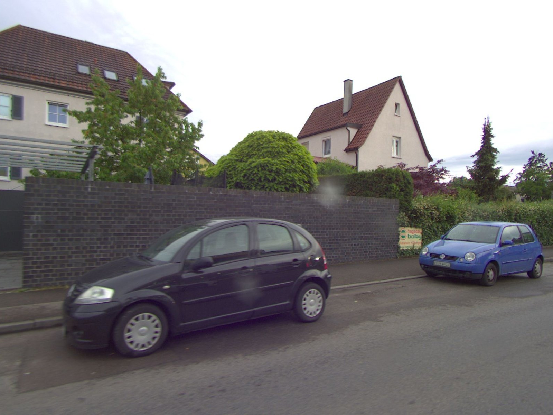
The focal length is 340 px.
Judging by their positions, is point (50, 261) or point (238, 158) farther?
point (238, 158)

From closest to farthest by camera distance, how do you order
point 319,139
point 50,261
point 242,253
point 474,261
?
point 242,253, point 50,261, point 474,261, point 319,139

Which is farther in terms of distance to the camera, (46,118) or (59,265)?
(46,118)

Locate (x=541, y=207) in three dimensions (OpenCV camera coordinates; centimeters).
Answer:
(1293, 1, 1743)

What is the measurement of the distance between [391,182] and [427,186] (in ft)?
15.8

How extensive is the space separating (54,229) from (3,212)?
19.0 feet

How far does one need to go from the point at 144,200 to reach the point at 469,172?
1865 cm

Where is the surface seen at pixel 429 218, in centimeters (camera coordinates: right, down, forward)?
(555, 38, 1275)

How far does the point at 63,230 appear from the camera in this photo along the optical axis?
6291mm

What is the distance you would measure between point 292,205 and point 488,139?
1556cm

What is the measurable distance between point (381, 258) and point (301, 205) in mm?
3366

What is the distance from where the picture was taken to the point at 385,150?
2397 centimetres

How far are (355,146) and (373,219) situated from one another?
12.1 m

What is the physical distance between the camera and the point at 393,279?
8.46 metres

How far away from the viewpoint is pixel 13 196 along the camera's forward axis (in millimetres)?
10226

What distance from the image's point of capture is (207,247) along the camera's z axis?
577cm

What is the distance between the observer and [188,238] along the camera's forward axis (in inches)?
164

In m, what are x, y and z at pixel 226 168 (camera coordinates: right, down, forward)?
(-1.54, -1.14, 10.44)

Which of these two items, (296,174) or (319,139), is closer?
(296,174)

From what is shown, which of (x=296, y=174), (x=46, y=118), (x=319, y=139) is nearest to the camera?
(x=296, y=174)

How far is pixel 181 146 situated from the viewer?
612 inches

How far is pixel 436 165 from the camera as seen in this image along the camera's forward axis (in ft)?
53.0

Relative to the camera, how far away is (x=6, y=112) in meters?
16.0
